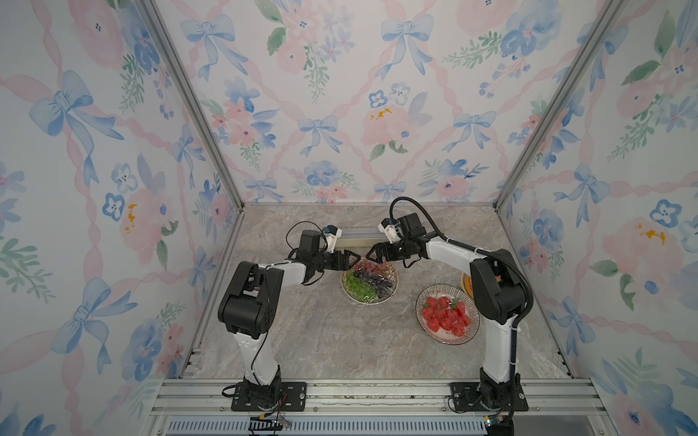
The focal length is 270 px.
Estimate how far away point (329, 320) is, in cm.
90.0
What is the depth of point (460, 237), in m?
1.125
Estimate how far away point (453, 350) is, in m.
0.841
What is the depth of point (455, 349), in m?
0.841
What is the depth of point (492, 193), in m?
1.240
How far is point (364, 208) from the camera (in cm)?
122.6
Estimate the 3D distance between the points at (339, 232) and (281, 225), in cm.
36.1
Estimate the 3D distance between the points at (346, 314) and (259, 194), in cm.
68.7
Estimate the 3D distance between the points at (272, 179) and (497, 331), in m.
0.986
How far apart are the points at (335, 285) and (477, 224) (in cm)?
67.1
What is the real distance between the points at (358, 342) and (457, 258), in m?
0.422
